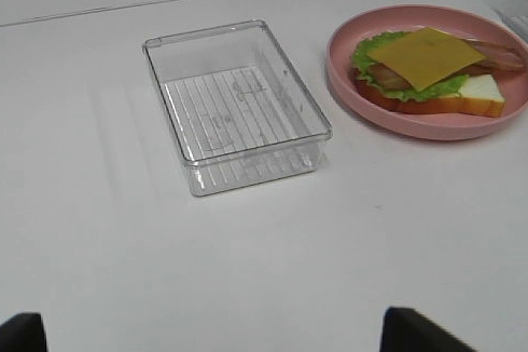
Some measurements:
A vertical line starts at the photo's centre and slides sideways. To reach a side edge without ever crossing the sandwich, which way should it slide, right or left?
left
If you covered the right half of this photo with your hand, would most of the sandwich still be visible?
no
